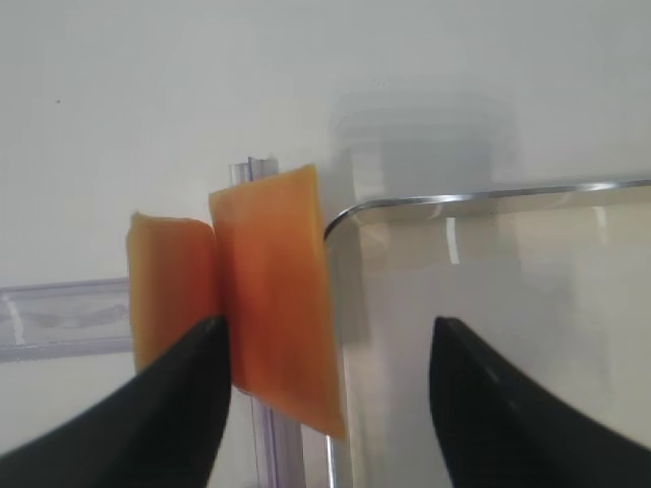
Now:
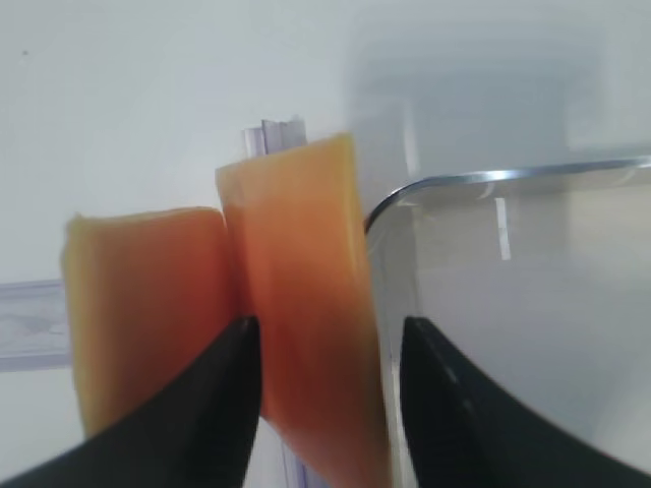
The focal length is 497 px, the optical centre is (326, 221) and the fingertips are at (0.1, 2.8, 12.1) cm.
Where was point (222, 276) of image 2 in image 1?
[211, 276]
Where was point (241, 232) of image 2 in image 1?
[228, 241]
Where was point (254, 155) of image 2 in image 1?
[239, 183]
